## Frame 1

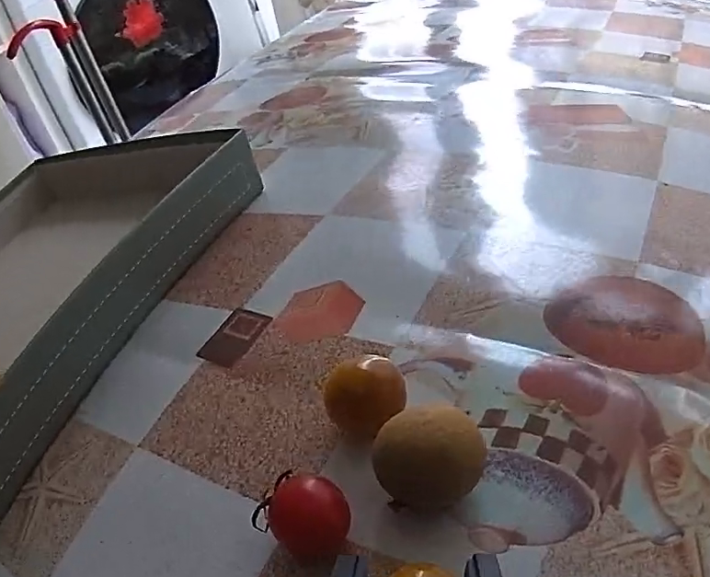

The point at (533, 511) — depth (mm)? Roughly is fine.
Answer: 125 millimetres
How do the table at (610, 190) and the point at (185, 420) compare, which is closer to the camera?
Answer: the point at (185, 420)
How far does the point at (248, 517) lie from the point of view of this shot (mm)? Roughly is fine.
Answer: 144 millimetres
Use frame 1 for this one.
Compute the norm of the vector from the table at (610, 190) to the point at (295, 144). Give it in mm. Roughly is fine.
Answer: 176 millimetres
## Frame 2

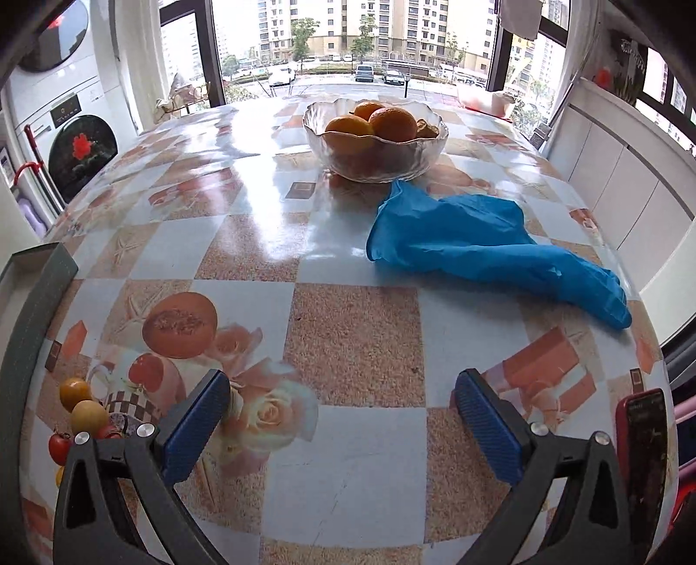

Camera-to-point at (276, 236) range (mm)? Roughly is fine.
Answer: 167 millimetres
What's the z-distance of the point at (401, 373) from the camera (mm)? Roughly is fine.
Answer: 115 millimetres
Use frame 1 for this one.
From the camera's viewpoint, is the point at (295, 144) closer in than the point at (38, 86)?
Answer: yes
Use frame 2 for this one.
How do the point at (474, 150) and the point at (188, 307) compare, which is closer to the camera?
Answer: the point at (188, 307)
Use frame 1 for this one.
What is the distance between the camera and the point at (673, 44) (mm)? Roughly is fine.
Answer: 365 millimetres
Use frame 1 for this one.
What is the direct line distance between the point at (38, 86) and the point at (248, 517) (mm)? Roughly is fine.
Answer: 1325 millimetres
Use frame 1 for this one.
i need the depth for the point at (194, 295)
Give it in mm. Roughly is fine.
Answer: 231 millimetres
